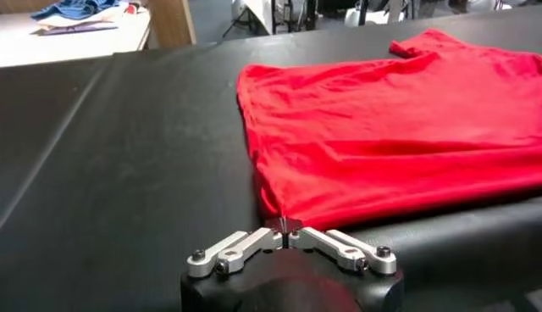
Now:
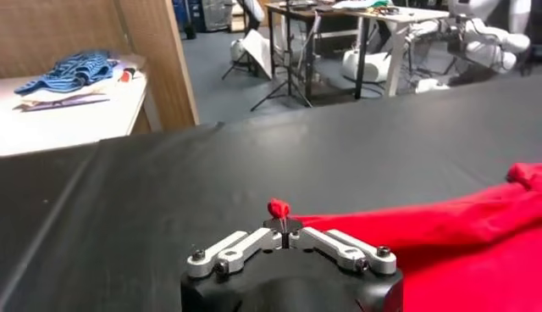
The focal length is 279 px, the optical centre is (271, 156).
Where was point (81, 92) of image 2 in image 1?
[91, 19]
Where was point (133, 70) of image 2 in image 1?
[137, 5]
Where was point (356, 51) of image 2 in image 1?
[358, 8]
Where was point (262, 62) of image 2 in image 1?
[263, 18]
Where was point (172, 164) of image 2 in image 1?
[177, 67]
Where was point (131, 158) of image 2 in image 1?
[142, 64]
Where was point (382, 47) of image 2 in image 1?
[384, 6]
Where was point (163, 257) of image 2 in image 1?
[173, 117]
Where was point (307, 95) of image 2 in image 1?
hidden
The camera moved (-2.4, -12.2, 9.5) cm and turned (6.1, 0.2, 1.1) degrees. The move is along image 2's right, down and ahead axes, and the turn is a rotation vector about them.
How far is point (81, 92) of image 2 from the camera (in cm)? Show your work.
Same point in image 1: (91, 19)
Lens distortion: small
Without the rotation = (91, 19) rotated by (-6.1, -0.2, -1.1) degrees = (95, 57)
Disparity in y = 57 - 92 = -35 px
Pixels from centre = 57 - 156 = -99 px
Depth = (focal length × move down - pixels from centre × move ahead) / disparity = (279 × (-12.2) - (-99) × 9.5) / (-35) = (-3403.8 - (-940.5)) / (-35) = -2463.3 / (-35) = 70.4 cm
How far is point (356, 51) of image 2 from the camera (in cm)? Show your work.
Same point in image 1: (358, 8)
Lens distortion: small
Without the rotation = (358, 8) rotated by (-6.1, -0.2, -1.1) degrees = (350, 43)
Disparity in y = 43 - 51 = -8 px, too small to triangulate
Depth by eye ≈ 287.1 cm
